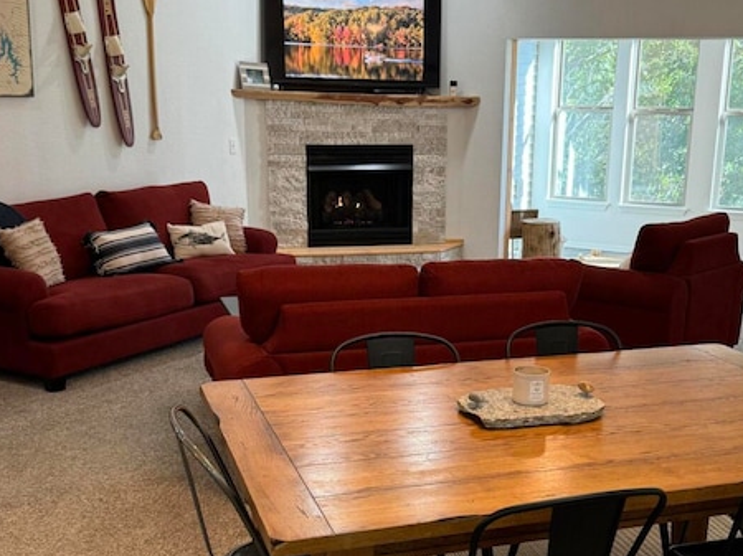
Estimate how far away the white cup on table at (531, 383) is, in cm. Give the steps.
Edges: (531, 365), (531, 407)
True size ≈ 11.4 cm
Apparent size = 407 - 365 = 42 px
Focal length ≈ 920 px
Distance from the camera = focal length × true size / apparent size = 920 × 11.4 / 42 = 249.7 cm
